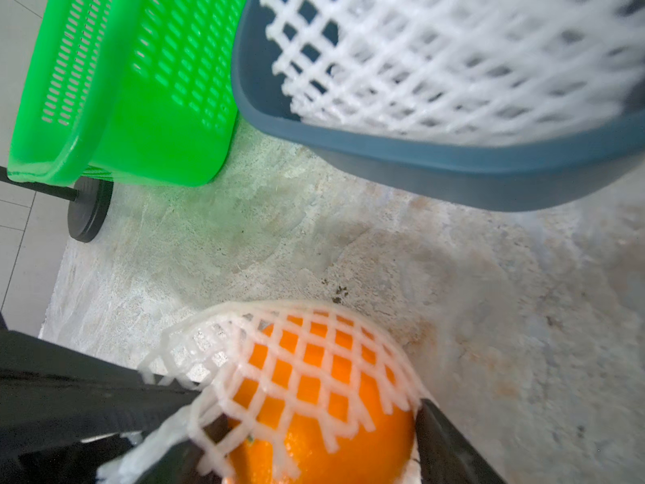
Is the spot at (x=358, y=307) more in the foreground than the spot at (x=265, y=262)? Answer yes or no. yes
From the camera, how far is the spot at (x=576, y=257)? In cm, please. 10.0 cm
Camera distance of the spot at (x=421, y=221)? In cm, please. 13.3 cm
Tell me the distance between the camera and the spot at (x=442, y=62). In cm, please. 6.9 cm
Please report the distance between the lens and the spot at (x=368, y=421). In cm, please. 7.8 cm
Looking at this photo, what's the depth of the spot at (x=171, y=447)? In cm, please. 6.9 cm
